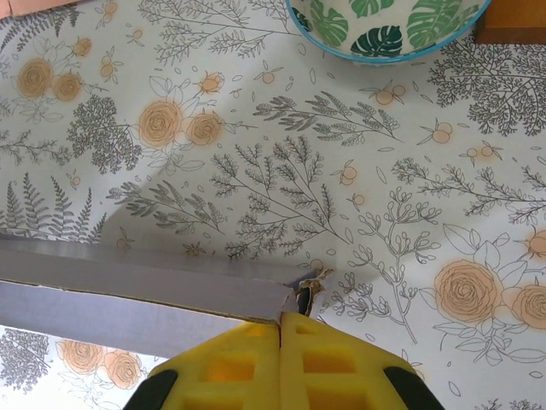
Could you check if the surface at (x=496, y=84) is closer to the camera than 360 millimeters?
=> Yep.
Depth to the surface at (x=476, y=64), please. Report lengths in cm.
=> I'd say 22.8 centimeters.
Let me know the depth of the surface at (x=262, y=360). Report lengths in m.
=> About 0.067 meters.
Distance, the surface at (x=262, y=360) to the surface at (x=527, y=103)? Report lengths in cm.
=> About 24.7 centimeters.
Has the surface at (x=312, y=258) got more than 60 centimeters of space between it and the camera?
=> Nope.
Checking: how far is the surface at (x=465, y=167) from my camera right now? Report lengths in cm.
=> Around 22.2 centimeters.
